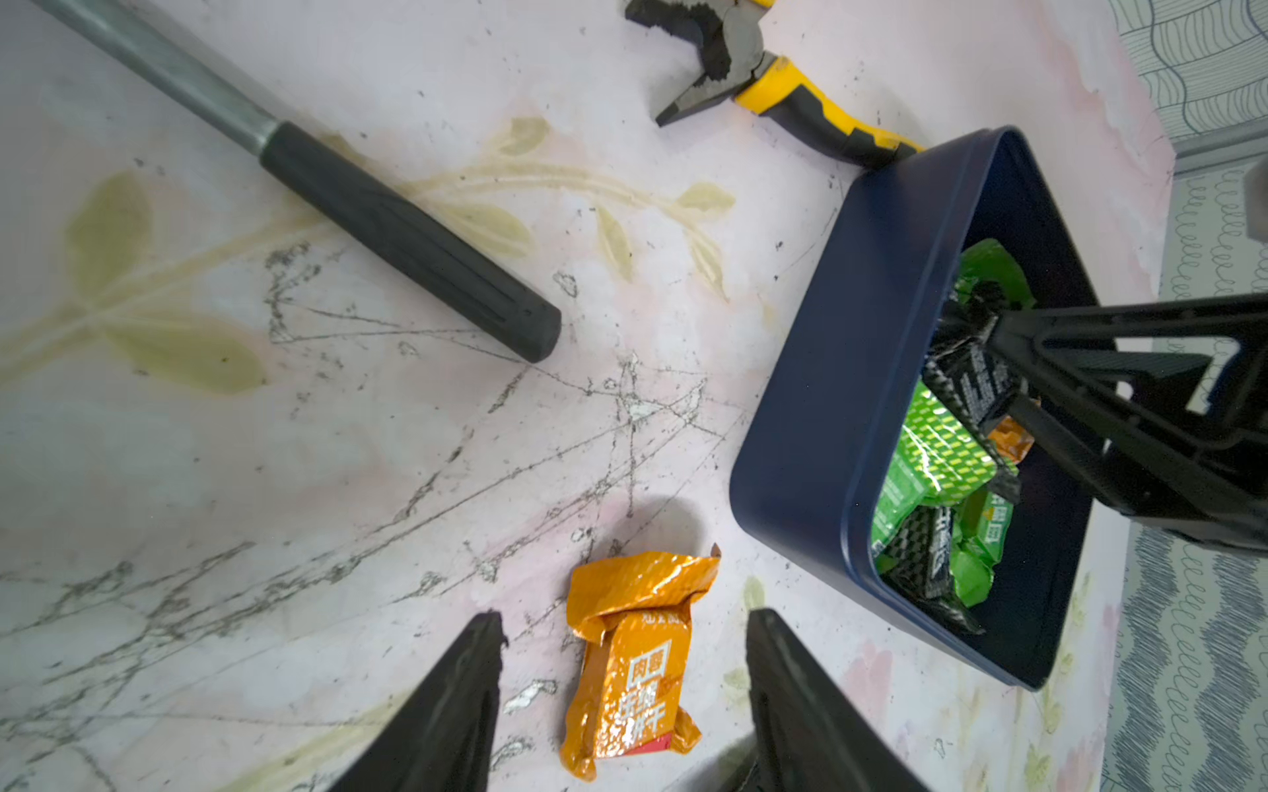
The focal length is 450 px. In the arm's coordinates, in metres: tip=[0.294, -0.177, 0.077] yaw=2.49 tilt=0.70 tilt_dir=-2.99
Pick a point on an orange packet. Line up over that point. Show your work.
Orange packet: at (631, 598)
Where the gripper would land: (533, 551)
Error right in the image ≈ 0.027 m
Error up in the image ≈ -0.014 m
Image right, in the arm's axes = (cos(yaw), sin(yaw)) = (cos(2.49), sin(2.49)) = (-0.795, 0.606)
Image up, in the arm's axes = (-sin(yaw), cos(yaw)) = (-0.606, -0.795)
Move = error right × image right + error up × image up = 0.027 × (-0.795, 0.606) + (-0.014) × (-0.606, -0.795) = (-0.013, 0.027) m
New position = tip + move = (0.294, -0.177) + (-0.013, 0.027) = (0.281, -0.150) m
Distance to move = √((-0.013)² + 0.027²) = 0.030 m
Already lined up (within 0.02 m)? 0.030 ≥ 0.02, so no
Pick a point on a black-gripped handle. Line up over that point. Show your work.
Black-gripped handle: at (354, 199)
Where the gripper would land: (533, 551)
Error right in the image ≈ -0.051 m
Error up in the image ≈ 0.095 m
Image right, in the arm's axes = (cos(yaw), sin(yaw)) = (cos(2.49), sin(2.49)) = (-0.795, 0.606)
Image up, in the arm's axes = (-sin(yaw), cos(yaw)) = (-0.606, -0.795)
Move = error right × image right + error up × image up = -0.051 × (-0.795, 0.606) + 0.095 × (-0.606, -0.795) = (-0.017, -0.106) m
New position = tip + move = (0.294, -0.177) + (-0.017, -0.106) = (0.277, -0.283) m
Distance to move = √((-0.017)² + (-0.106)²) = 0.107 m
Already lined up (within 0.02 m)? 0.107 ≥ 0.02, so no
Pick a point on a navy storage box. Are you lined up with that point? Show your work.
Navy storage box: at (966, 193)
Where the gripper would land: (533, 551)
Error right in the image ≈ 0.147 m
Error up in the image ≈ 0.119 m
Image right, in the arm's axes = (cos(yaw), sin(yaw)) = (cos(2.49), sin(2.49)) = (-0.795, 0.606)
Image up, in the arm's axes = (-sin(yaw), cos(yaw)) = (-0.606, -0.795)
Move = error right × image right + error up × image up = 0.147 × (-0.795, 0.606) + 0.119 × (-0.606, -0.795) = (-0.189, -0.006) m
New position = tip + move = (0.294, -0.177) + (-0.189, -0.006) = (0.105, -0.183) m
Distance to move = √((-0.189)² + (-0.006)²) = 0.189 m
Lined up (within 0.02 m)? 0.189 ≥ 0.02, so no
